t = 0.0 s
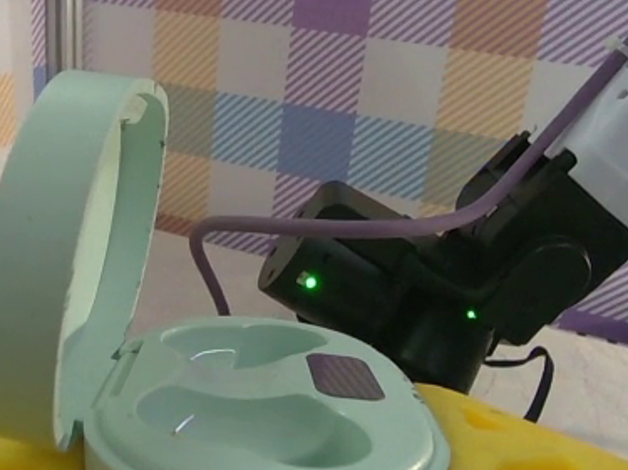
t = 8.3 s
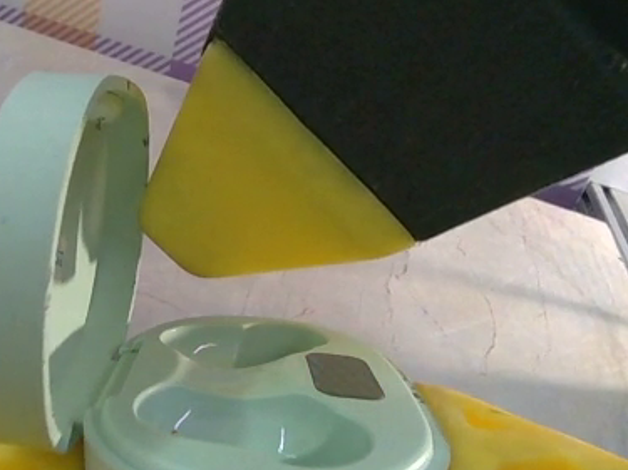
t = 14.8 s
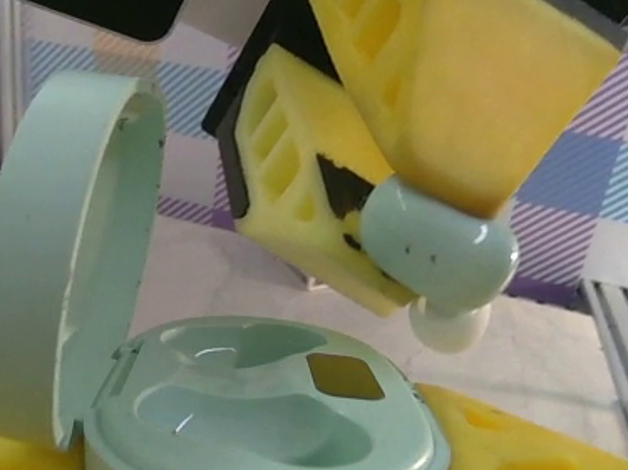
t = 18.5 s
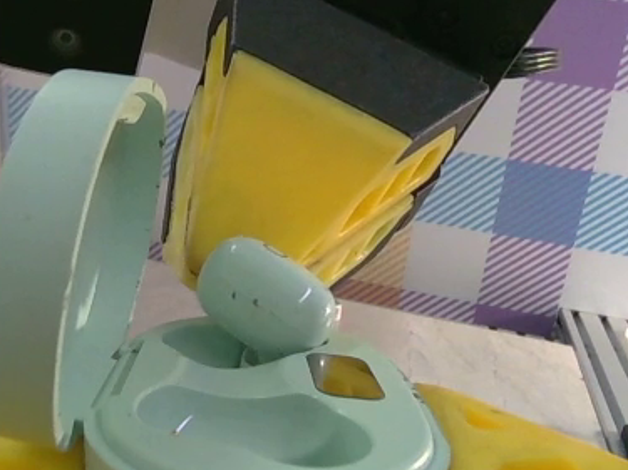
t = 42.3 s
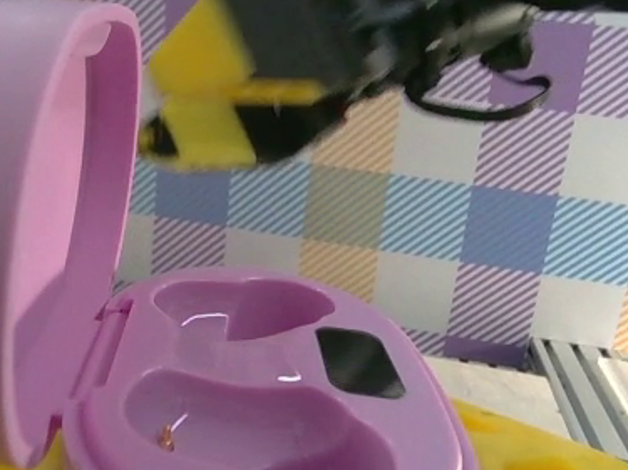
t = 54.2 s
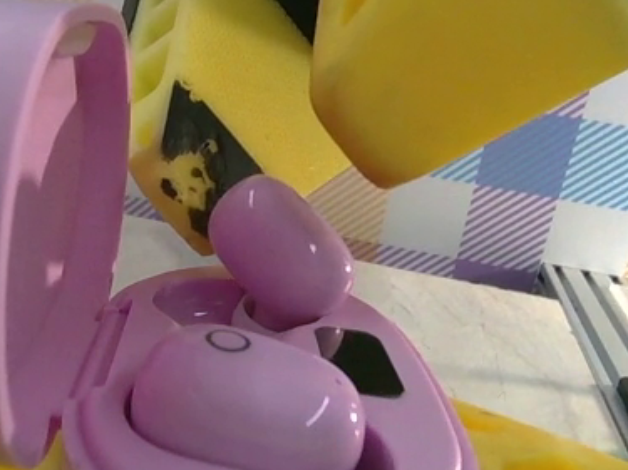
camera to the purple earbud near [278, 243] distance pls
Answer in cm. 8.1cm
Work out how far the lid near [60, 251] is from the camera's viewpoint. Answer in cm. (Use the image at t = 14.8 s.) 5.3cm
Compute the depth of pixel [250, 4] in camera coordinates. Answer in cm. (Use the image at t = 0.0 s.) 73.9cm
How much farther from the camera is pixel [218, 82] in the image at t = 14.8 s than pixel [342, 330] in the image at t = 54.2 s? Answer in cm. 68.6cm
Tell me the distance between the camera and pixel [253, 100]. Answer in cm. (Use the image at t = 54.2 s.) 10.7cm
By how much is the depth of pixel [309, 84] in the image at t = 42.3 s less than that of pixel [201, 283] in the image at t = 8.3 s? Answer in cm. 14.3cm
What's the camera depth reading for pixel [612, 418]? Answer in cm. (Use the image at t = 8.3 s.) 37.7cm
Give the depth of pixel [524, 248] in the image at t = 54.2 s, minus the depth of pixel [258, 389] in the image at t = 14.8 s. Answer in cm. 66.6cm
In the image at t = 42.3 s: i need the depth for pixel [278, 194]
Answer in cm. 74.1cm
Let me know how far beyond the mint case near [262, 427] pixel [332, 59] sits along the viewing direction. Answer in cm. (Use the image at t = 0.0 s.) 66.7cm
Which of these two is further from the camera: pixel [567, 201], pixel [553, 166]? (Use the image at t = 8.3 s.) Pixel [567, 201]
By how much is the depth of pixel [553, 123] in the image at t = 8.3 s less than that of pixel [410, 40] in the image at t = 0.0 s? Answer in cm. 63.4cm
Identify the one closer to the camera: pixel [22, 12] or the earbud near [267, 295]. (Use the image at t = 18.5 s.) The earbud near [267, 295]
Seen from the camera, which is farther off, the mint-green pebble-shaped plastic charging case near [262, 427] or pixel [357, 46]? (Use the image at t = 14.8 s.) Pixel [357, 46]
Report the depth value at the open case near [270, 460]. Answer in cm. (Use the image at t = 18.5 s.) 6.0cm
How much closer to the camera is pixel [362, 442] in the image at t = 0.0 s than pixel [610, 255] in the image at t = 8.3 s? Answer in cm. 47.7cm
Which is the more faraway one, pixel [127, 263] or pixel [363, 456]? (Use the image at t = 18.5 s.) Pixel [127, 263]
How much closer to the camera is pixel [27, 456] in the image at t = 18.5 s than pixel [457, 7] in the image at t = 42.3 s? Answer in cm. 23.3cm
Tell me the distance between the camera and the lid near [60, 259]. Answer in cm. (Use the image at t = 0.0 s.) 5.6cm
